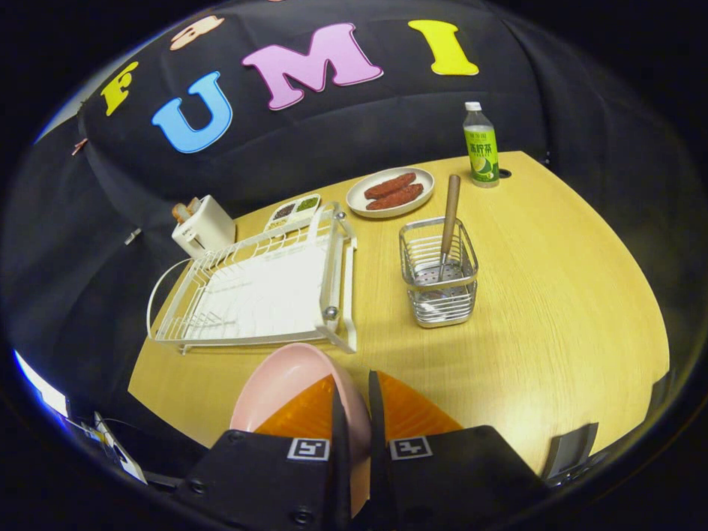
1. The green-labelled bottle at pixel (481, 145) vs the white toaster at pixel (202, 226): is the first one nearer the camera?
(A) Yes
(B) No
A
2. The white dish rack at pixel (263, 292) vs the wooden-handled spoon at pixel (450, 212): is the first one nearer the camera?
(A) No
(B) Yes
A
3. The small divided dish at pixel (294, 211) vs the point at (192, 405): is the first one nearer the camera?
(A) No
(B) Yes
A
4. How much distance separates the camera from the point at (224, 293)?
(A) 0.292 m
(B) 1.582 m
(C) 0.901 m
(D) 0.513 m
D
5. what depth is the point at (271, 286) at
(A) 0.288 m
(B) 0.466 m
B
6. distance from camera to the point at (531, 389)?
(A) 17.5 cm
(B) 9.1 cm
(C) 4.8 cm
A
